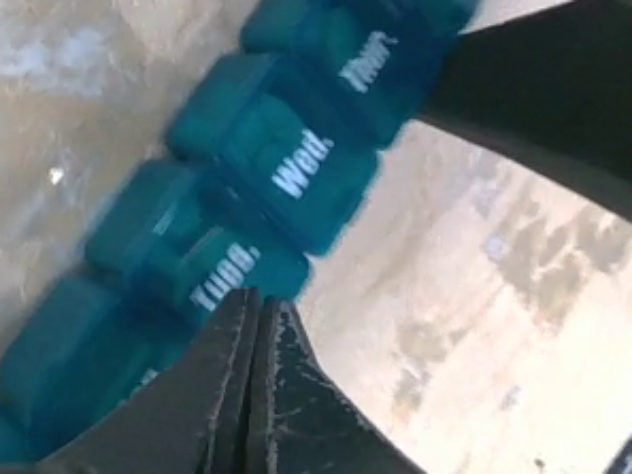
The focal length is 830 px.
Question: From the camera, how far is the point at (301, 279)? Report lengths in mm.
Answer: 177 mm

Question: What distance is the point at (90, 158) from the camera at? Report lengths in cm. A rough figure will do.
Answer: 17 cm

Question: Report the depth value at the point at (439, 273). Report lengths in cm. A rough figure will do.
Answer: 24 cm

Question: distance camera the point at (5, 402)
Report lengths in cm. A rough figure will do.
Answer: 16 cm

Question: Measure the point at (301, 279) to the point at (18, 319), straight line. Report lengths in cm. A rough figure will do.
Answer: 6 cm

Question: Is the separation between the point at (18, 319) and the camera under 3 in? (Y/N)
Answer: N

